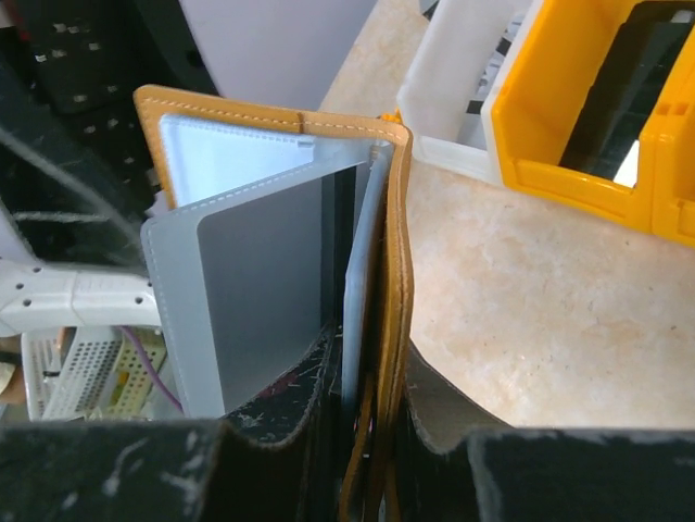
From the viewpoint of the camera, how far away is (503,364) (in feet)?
1.184

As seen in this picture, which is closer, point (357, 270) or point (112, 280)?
point (357, 270)

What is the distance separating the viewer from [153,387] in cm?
92.2

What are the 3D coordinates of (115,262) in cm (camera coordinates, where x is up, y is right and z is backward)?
(-0.1, -9.3, -19.5)

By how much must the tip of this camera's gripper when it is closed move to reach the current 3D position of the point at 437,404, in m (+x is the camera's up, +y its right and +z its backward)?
(-0.004, 0.009, 0.068)

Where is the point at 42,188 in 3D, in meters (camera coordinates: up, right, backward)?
(0.028, -0.119, -0.192)

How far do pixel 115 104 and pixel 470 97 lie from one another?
351mm

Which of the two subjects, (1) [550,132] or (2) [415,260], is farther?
(2) [415,260]

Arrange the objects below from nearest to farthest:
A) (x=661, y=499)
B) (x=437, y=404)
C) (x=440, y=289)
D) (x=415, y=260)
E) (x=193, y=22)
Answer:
1. (x=661, y=499)
2. (x=437, y=404)
3. (x=440, y=289)
4. (x=415, y=260)
5. (x=193, y=22)

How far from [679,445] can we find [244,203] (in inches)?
4.42

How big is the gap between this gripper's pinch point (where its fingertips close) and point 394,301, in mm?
55

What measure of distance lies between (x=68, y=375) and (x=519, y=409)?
836mm

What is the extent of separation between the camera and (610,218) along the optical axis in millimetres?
293

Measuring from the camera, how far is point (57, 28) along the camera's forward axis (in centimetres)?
17.9

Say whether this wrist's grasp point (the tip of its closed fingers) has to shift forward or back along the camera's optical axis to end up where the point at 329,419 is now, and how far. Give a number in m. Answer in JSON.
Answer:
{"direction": "back", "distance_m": 0.062}

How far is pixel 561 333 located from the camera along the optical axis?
1.080 ft

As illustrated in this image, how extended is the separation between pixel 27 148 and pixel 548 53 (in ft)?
1.036

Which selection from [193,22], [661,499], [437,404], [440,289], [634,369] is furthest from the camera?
[193,22]

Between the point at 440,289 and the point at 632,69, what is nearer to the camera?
the point at 632,69

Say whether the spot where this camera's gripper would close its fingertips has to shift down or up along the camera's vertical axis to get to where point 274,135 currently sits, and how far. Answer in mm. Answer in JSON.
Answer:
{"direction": "up", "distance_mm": 56}

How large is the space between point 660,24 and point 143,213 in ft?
1.195

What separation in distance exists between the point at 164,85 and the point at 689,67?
258 mm

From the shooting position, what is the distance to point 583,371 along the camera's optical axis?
1.019 feet

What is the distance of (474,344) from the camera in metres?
0.388

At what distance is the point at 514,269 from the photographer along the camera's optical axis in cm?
37.5

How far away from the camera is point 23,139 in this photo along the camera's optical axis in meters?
0.165

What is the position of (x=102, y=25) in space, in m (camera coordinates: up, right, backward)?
(0.092, -0.095, -0.189)
